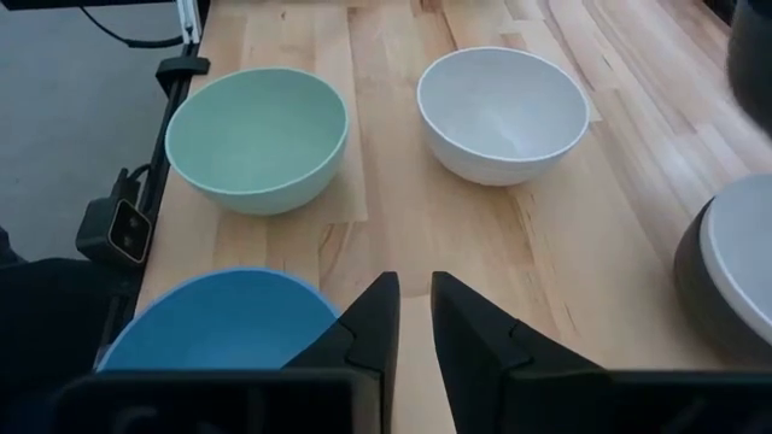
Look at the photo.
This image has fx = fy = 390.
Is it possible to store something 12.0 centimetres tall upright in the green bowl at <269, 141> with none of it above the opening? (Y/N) N.
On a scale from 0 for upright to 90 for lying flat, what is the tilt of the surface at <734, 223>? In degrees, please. 56 degrees.
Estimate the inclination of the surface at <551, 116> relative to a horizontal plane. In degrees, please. 55 degrees.
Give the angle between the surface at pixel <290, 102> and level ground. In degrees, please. 60 degrees.
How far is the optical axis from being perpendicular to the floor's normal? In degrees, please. 56 degrees.
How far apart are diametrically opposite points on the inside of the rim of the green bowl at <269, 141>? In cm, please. 14.0 centimetres.
